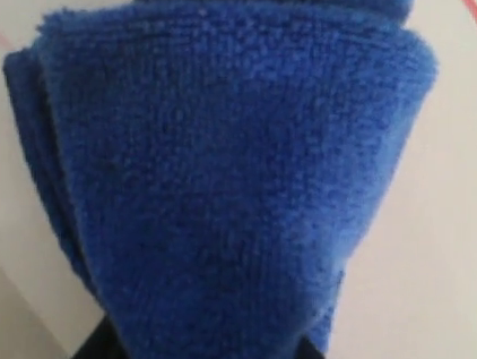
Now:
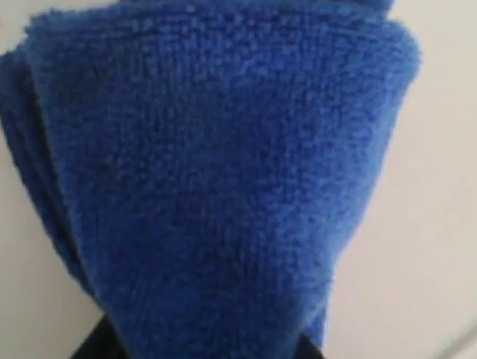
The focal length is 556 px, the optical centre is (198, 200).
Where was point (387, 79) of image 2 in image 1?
moved
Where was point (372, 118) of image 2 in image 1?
moved
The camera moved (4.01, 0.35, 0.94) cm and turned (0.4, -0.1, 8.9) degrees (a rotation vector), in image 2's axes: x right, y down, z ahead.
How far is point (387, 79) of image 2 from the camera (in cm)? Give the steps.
Same point in image 1: it moved, so can't triangulate
Estimated depth: about 8.0 cm
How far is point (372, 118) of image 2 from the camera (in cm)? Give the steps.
Same point in image 1: it moved, so can't triangulate
Estimated depth: about 8.0 cm
